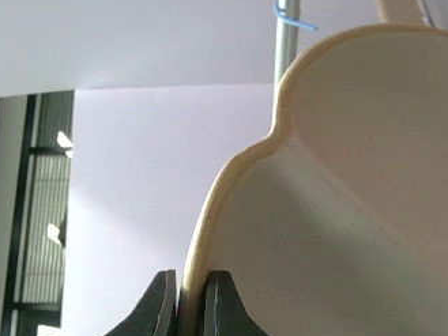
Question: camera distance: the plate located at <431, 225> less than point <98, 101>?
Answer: Yes.

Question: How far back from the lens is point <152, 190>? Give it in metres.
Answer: 0.985 m.

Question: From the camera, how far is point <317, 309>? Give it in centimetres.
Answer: 17.7 cm.

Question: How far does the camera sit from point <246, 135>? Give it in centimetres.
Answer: 101.0 cm.

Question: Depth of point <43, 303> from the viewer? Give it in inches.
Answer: 110.6 in.

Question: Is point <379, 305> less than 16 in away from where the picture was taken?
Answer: Yes.

